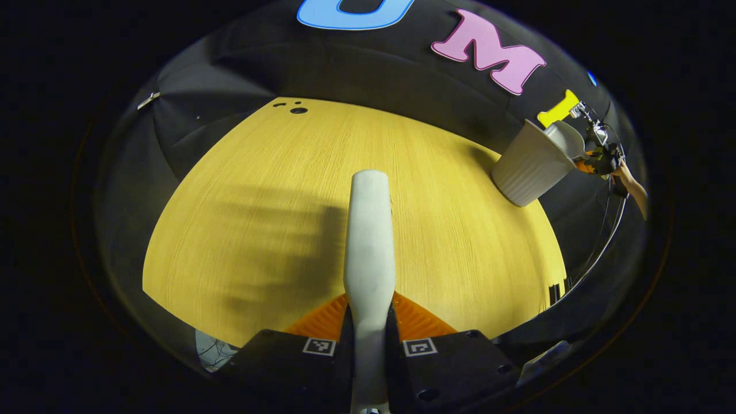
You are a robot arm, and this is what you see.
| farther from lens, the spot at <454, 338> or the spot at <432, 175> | The spot at <432, 175>. |
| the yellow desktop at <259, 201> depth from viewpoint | 25 centimetres. |
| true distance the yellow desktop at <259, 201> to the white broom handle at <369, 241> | 22 centimetres. |
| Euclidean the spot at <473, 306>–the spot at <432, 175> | 32 centimetres. |
